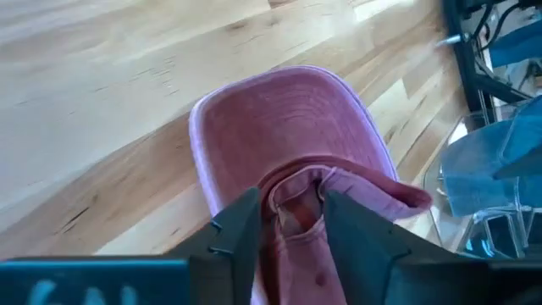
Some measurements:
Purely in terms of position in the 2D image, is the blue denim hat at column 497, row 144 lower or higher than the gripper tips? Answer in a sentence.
In the 2D image, the blue denim hat at column 497, row 144 appears higher than the gripper tips.
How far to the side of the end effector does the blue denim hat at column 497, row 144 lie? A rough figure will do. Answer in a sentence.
The lateral shift required before the jaws line up with the blue denim hat at column 497, row 144 is 31 centimetres right.
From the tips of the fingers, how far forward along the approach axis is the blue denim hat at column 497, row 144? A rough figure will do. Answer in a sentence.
The fingertips would draw level with the blue denim hat at column 497, row 144 after a forward move of 28 centimetres.
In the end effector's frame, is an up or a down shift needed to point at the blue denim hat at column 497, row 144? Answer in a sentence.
To aim directly at the blue denim hat at column 497, row 144, the end effector must shift, in its own frame, down.
